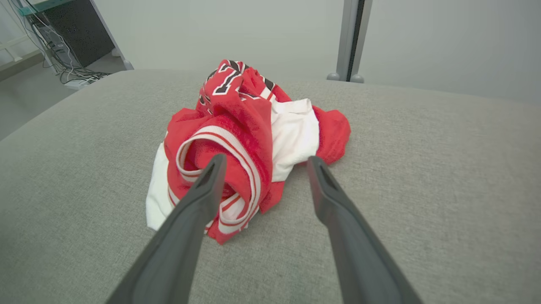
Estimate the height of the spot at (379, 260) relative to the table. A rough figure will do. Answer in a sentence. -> Measured up from the table, the spot at (379, 260) is at 0.12 m.
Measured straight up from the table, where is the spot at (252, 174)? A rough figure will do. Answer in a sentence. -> Measured up from the table, the spot at (252, 174) is at 0.06 m.
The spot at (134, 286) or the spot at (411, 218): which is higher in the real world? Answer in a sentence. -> Of the spot at (134, 286) and the spot at (411, 218), the spot at (134, 286) is higher.
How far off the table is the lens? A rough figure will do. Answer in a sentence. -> The lens's height over the table is 0.18 m.
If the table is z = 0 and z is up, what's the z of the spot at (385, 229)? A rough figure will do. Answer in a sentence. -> The spot at (385, 229) is 0.00 m above the table.
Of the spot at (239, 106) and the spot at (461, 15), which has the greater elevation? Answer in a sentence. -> Of the spot at (239, 106) and the spot at (461, 15), the spot at (239, 106) is higher.
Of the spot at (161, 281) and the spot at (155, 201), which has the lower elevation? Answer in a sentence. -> The one that's lower is the spot at (155, 201).
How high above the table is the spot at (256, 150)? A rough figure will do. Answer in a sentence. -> Measured up from the table, the spot at (256, 150) is at 0.07 m.
